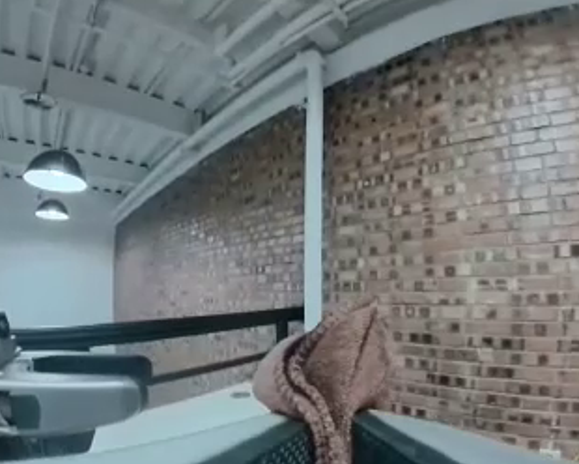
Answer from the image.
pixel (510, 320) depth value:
0.85 metres
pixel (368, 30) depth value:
1.62 metres
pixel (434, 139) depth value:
1.19 metres
